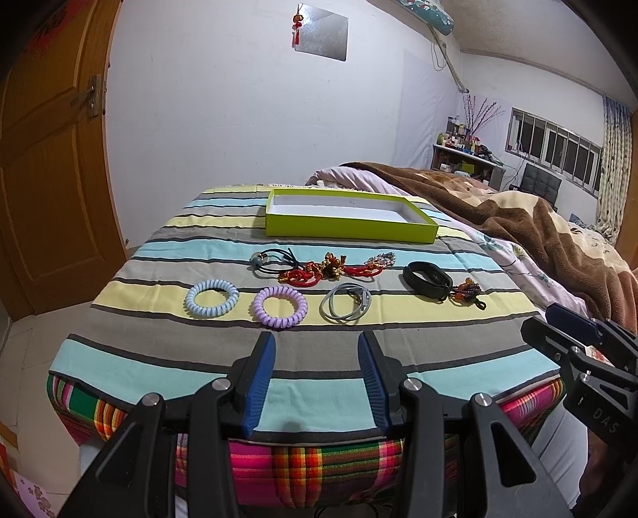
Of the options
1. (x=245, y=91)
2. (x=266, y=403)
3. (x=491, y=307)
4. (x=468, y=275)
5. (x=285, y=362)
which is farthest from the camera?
(x=245, y=91)

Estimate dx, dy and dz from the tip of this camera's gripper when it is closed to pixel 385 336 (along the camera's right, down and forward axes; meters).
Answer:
(0.063, 0.021, 0.077)

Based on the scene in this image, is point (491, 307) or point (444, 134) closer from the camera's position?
point (491, 307)

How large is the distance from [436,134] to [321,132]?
1.450 m

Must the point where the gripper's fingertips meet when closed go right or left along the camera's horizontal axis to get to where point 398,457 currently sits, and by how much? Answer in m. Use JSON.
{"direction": "right", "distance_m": 0.054}

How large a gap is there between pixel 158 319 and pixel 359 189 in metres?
0.727

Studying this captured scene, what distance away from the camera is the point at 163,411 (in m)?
0.061

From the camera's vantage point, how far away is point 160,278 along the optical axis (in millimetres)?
247

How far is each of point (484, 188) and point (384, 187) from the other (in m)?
1.203

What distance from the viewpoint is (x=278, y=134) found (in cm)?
128.5

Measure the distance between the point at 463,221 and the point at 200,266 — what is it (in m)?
0.758

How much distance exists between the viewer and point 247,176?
1330mm

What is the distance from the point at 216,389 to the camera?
0.073m

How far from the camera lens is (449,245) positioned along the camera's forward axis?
1.226 feet

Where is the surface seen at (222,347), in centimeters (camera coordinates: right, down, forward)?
(-7.4, 5.9, 18.2)

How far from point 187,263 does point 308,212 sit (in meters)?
0.242

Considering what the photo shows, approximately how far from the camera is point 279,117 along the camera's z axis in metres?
1.220

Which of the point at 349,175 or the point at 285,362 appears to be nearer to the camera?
the point at 285,362

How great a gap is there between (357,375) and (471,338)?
0.132m

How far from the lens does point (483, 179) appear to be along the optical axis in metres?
1.915

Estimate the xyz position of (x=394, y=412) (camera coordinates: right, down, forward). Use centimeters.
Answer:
(2.6, 4.6, 6.9)

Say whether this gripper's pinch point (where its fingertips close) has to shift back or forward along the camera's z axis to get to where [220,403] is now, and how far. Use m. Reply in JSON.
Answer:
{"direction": "back", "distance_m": 0.062}

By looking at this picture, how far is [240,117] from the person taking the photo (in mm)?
1105

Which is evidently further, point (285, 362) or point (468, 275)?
point (468, 275)

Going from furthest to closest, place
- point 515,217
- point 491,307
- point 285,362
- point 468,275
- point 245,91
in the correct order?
1. point 245,91
2. point 515,217
3. point 468,275
4. point 491,307
5. point 285,362

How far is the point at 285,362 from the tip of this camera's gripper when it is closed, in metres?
0.061

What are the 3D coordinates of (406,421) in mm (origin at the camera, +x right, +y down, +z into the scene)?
(29, 47, 64)
